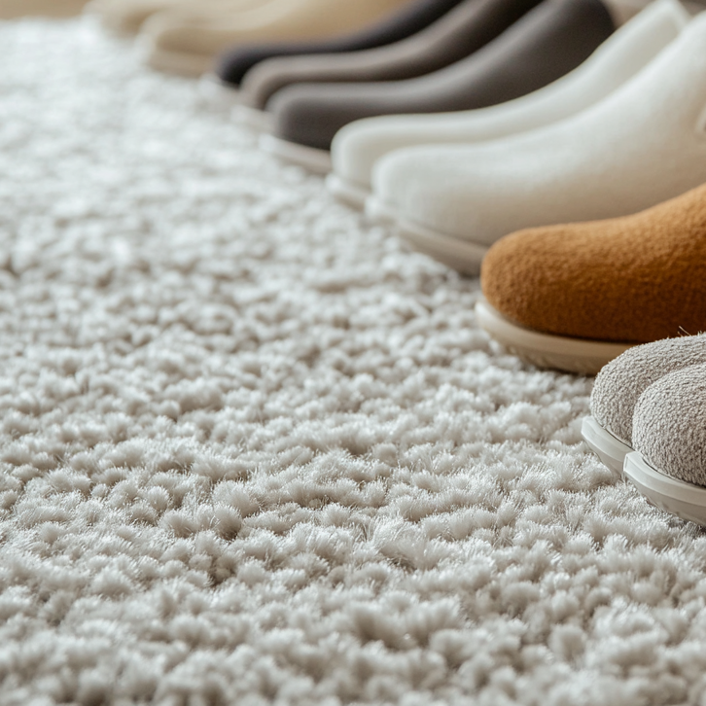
Who's closer to the camera, the white slipper at (612, 141) or the gray slipper at (452, 83)? Answer in a sentence.

The white slipper sits closer.

